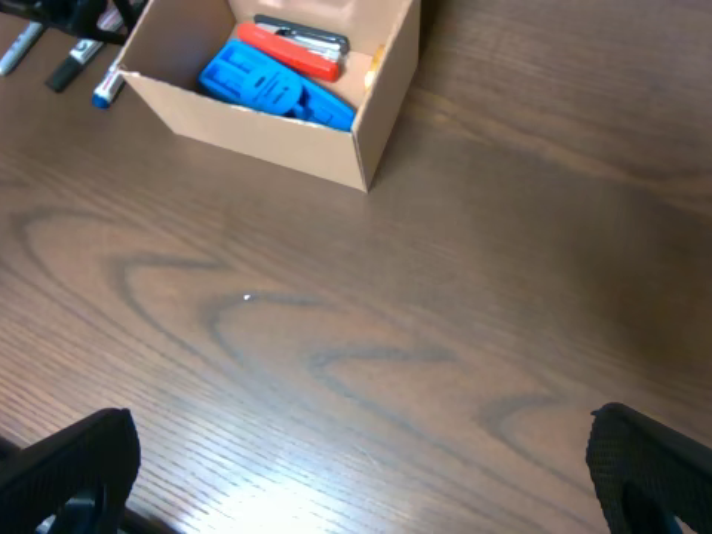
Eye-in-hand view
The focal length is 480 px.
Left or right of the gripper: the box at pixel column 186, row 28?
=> left
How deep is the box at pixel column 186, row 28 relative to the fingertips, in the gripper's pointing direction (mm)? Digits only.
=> 380
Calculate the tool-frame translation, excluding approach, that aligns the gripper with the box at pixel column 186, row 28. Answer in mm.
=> left 148, up 85
